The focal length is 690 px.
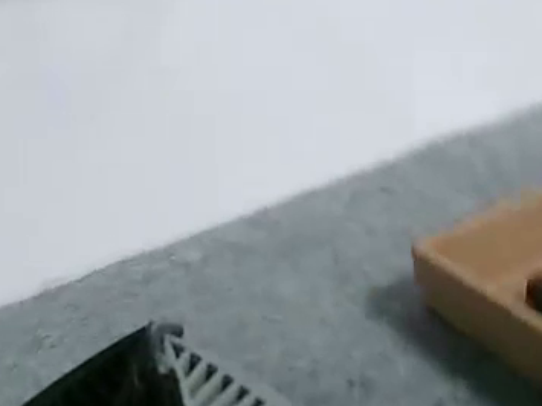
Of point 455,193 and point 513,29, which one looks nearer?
point 455,193

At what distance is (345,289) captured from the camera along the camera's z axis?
0.426 meters

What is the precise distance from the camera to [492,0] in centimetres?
57.3

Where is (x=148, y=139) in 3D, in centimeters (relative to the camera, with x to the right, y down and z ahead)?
(-8.7, -4.6, 48.8)

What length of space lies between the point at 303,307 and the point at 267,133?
0.162m

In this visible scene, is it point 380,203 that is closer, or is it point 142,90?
point 142,90

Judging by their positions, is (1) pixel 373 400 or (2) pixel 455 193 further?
(2) pixel 455 193

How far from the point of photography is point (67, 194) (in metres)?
0.475

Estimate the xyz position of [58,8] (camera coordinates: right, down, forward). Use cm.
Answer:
(-13.5, -12.4, 43.2)

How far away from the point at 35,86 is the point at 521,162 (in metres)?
0.355

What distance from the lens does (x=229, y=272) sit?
467 mm

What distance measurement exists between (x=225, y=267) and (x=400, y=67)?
217 mm

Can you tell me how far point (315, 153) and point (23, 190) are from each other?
0.741ft

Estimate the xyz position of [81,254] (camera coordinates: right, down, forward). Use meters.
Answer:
(-0.139, 0.037, 0.494)

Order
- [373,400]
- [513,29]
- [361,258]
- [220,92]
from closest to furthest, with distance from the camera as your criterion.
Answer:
1. [373,400]
2. [361,258]
3. [220,92]
4. [513,29]

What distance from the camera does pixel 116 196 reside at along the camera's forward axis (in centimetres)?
49.1

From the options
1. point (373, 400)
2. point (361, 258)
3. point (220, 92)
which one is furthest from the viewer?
point (220, 92)

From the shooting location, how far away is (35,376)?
399 mm

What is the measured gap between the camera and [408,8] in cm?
54.3

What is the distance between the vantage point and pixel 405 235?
0.471 meters

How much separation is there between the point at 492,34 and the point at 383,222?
0.199 metres

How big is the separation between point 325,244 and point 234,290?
0.243 ft

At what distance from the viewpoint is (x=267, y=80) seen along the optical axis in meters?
0.512
